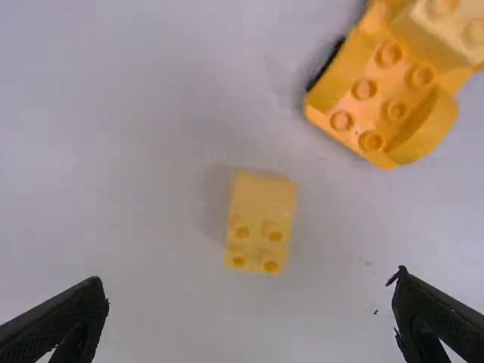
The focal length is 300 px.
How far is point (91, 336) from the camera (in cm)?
8.6
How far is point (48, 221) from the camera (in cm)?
18.3
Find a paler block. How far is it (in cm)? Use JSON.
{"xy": [446, 26], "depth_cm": 10.9}
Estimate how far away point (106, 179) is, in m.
0.174
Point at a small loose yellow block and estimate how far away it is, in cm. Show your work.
Pixel: (261, 222)
Edges: (229, 219), (291, 227)
Size in pixels = √((291 - 229)² + (227 - 219)²) = 63 px
Physical size ≈ 3.2 cm
Distance = focal length · physical size / size in pixels = 300 · 3.2 / 63 = 15.2 cm
